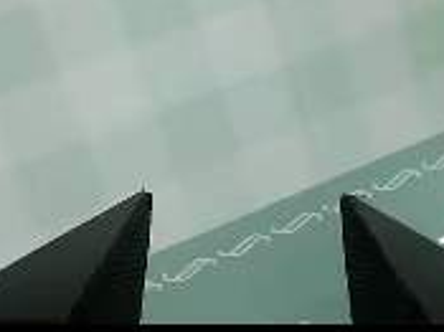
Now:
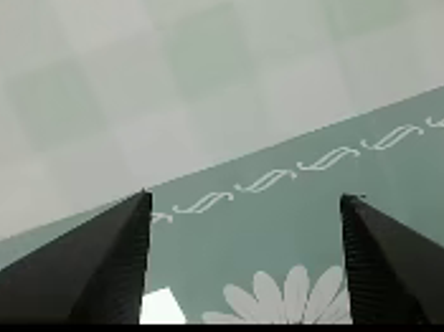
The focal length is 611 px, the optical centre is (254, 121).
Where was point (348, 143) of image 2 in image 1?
[312, 208]
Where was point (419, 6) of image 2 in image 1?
[363, 92]
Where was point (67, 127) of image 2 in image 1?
[70, 205]
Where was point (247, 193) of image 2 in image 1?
[229, 258]
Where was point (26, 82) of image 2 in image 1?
[35, 164]
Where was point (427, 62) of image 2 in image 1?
[371, 137]
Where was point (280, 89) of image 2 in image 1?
[256, 164]
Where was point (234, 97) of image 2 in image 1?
[218, 172]
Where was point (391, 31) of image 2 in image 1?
[343, 113]
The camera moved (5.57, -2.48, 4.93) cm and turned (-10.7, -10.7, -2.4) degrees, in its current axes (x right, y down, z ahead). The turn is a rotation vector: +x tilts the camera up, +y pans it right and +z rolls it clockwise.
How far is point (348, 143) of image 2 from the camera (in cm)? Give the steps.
In image 1: (312, 208)
Lens distortion: small
Corrected for the turn = (312, 208) rotated by (10.7, 10.7, 2.4) degrees = (428, 99)
Parallax in x = 428 - 348 = 80 px
Pixels from centre = 428 - 254 = 174 px
Depth = (focal length · move right - pixels from centre · move ahead) / parallax = (611 · 5.57 - 174 · 4.93) / 80 = (3403.27 - 857.82) / 80 = 2545.45 / 80 = 31.8 cm
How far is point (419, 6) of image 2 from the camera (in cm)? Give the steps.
In image 1: (363, 92)
Lens distortion: small
Corrected for the turn = (363, 92) rotated by (10.7, 10.7, 2.4) degrees = (495, -22)
Parallax in x = 495 - 419 = 76 px
Pixels from centre = 495 - 254 = 241 px
Depth = (focal length · move right - pixels from centre · move ahead) / parallax = (611 · 5.57 - 241 · 4.93) / 76 = (3403.27 - 1188.13) / 76 = 2215.14 / 76 = 29.1 cm
